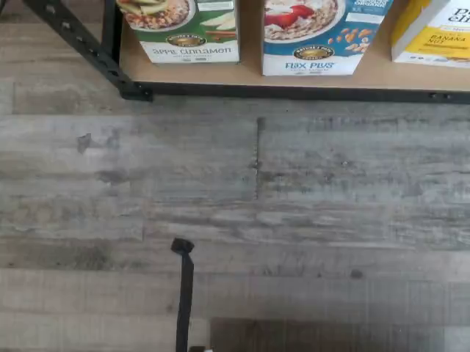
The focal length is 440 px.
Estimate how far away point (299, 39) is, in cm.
51.2
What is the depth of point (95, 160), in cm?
71.3
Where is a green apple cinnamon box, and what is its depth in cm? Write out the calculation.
Location: (177, 31)
Edges: (134, 31), (237, 31)
Size in pixels = 237 - 134 = 103 px
Physical size ≈ 12.2 cm
Distance = focal length · physical size / size in pixels = 440 · 12.2 / 103 = 52.1 cm
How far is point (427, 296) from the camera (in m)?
0.671
